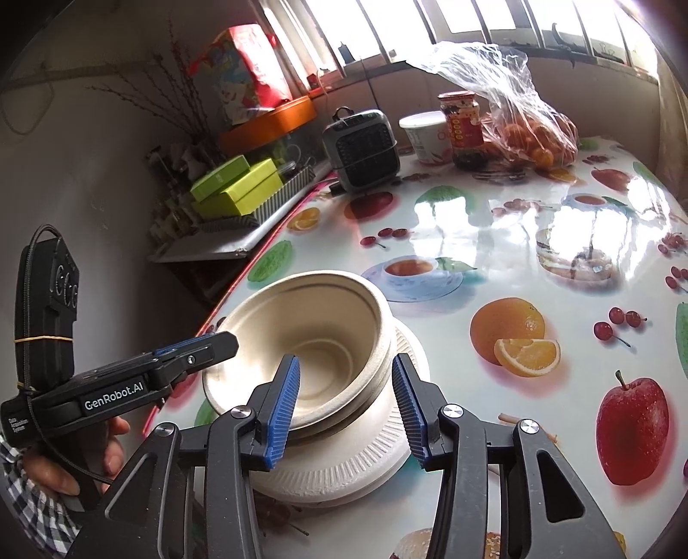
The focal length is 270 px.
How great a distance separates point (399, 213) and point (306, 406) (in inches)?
11.14

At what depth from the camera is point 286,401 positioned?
9.3 cm

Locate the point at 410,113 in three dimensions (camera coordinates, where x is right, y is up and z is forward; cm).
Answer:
(18.0, 47.9, 57.8)

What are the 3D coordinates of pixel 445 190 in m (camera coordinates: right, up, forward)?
(0.152, 0.151, 0.352)

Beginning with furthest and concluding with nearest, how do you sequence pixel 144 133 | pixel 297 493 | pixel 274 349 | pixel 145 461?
pixel 144 133, pixel 274 349, pixel 297 493, pixel 145 461

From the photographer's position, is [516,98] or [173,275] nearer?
[516,98]

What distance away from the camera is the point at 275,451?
71 mm

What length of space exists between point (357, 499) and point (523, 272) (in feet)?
0.767

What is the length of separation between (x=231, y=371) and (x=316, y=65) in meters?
0.878

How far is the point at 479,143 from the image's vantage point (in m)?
0.339

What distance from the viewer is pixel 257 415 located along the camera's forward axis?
78mm

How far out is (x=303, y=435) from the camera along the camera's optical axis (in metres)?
0.114

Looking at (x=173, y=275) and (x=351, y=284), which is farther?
(x=173, y=275)

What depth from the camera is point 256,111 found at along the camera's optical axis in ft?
1.817

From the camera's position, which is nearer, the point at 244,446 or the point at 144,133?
the point at 244,446

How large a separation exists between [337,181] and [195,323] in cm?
95.0

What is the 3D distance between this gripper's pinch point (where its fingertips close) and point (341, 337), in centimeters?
6.7

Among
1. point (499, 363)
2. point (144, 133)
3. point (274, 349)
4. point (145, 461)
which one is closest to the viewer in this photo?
point (145, 461)

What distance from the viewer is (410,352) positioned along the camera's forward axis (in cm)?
18.0

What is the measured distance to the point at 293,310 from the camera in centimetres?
21.1

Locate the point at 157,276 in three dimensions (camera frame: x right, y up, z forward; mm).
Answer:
(-780, 66, 909)

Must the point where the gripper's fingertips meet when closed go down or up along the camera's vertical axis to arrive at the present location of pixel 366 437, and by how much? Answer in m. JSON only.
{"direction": "down", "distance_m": 0.057}

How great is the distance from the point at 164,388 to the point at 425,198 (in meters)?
0.377

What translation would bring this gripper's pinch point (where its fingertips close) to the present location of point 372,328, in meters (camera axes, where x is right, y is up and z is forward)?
(0.018, 0.013, 0.041)

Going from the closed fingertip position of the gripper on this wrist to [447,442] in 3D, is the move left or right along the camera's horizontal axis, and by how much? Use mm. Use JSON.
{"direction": "right", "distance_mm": 30}

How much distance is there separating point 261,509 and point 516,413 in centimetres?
20.0

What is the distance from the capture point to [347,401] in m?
0.115
